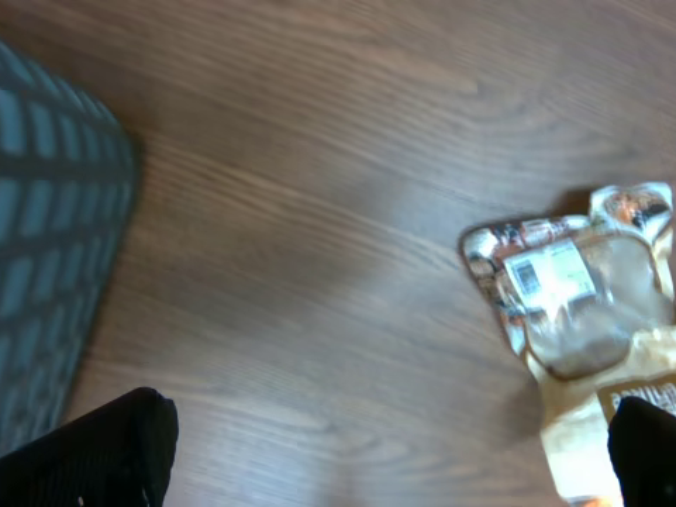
shift to point the jaws at the grey basket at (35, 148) ... 14cm left, 3cm up
remaining fingertip advance to the grey basket ... 11cm
